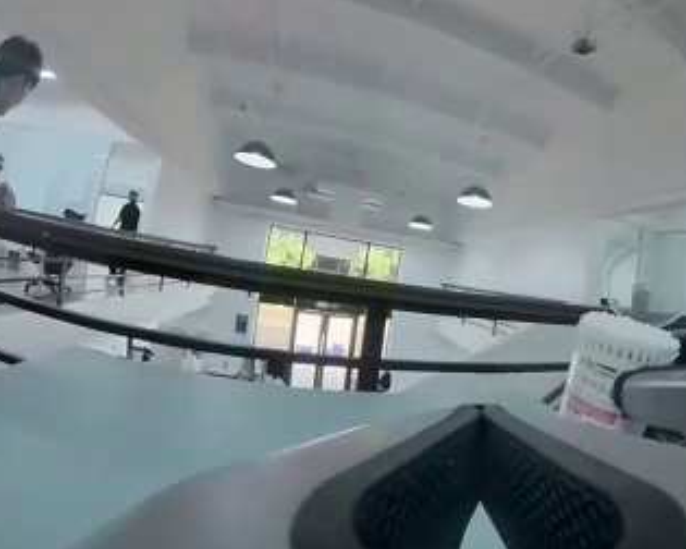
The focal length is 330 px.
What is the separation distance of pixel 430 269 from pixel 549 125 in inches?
140.83

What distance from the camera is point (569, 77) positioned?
9.160 feet

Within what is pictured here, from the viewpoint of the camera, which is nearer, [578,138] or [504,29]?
[504,29]

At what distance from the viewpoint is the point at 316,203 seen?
6.833 m

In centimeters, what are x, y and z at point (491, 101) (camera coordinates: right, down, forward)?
(187.2, -239.5, 379.5)

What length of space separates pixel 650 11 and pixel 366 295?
3372 millimetres

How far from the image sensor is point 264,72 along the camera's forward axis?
14.600 feet

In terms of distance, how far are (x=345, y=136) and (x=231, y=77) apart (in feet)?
6.441

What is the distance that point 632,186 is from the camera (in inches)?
108.58

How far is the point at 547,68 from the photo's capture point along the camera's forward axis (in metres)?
2.799

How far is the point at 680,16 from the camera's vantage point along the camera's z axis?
4.310 ft

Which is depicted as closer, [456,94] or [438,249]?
[456,94]

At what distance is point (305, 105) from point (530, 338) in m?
4.648

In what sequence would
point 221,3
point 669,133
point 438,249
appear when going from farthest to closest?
point 438,249
point 221,3
point 669,133

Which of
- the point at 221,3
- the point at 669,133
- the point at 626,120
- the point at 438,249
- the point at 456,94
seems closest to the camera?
the point at 669,133

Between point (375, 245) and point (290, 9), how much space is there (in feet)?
14.295

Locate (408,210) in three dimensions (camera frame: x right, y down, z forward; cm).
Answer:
(123.8, -126.6, 637.6)

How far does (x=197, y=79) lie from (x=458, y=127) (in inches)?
158.72

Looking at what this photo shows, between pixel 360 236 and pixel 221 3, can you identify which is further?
pixel 360 236

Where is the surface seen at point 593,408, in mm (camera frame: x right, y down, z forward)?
(127, 78, 137)

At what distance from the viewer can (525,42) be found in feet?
8.734

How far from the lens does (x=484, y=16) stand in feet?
8.412

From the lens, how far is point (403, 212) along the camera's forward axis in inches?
252.54
